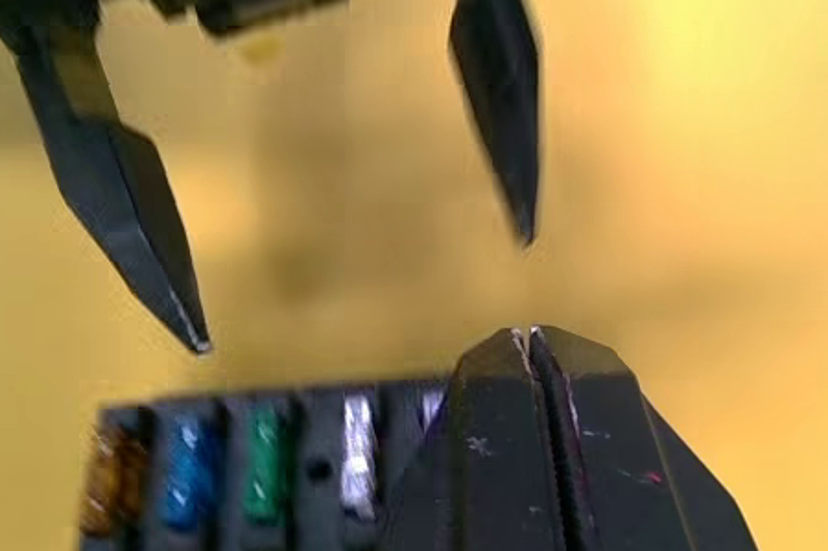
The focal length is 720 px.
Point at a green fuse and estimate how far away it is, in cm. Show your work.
Position in the image: (268, 485)
Edge pixels: (266, 410), (266, 524)
Apparent size = 524 − 410 = 114 px
Physical size ≈ 2.2 cm
Depth = focal length × physical size / apparent size = 720 × 2.2 / 114 = 13.9 cm
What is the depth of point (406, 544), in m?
0.06
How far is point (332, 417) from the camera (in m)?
0.14
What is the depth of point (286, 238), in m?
0.19
